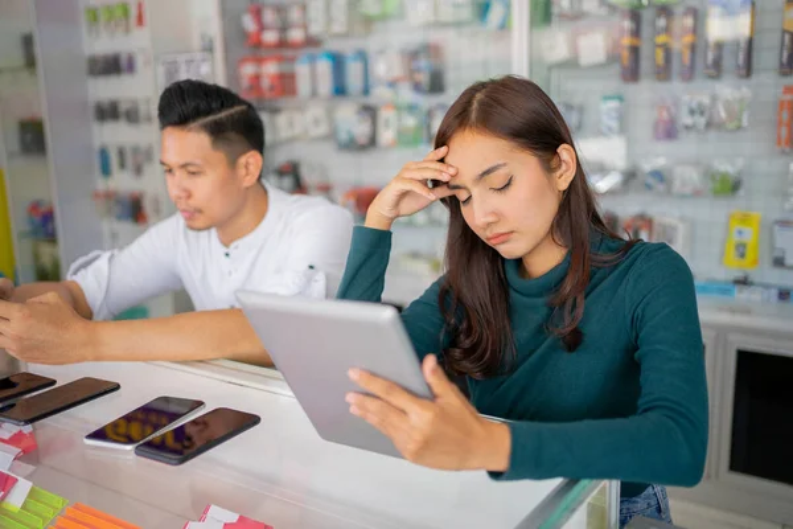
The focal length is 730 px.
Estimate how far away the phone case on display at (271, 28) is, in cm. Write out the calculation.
Opposite edges: (272, 5), (271, 47)
True size ~ 22.1 cm
Size in the image = sqrt((272 - 271)**2 + (47 - 5)**2) = 42 px
Depth = focal length * true size / size in the image = 730 * 22.1 / 42 = 384.1 cm
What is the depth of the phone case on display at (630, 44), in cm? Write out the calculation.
Opposite edges: (631, 8), (629, 82)
True size ~ 29.1 cm
Size in the image = sqrt((631 - 629)**2 + (82 - 8)**2) = 74 px
Depth = focal length * true size / size in the image = 730 * 29.1 / 74 = 287.1 cm
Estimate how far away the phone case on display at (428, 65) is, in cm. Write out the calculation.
Opposite edges: (426, 42), (426, 94)
True size ~ 24.0 cm
Size in the image = 94 - 42 = 52 px
Depth = focal length * true size / size in the image = 730 * 24.0 / 52 = 336.9 cm
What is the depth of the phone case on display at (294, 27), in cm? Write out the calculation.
Opposite edges: (294, 3), (296, 47)
True size ~ 22.3 cm
Size in the image = sqrt((296 - 294)**2 + (47 - 3)**2) = 44 px
Depth = focal length * true size / size in the image = 730 * 22.3 / 44 = 370.0 cm
